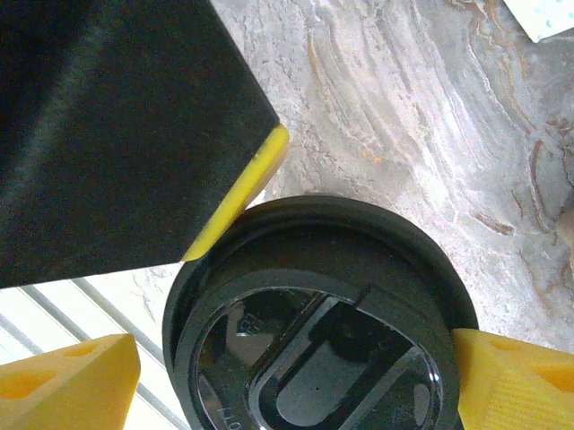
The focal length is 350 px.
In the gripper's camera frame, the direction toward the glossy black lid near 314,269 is up.
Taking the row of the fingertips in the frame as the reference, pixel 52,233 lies above it.
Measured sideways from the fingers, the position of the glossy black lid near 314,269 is 0.005 m right.
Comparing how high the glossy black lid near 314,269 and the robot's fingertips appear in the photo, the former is higher.
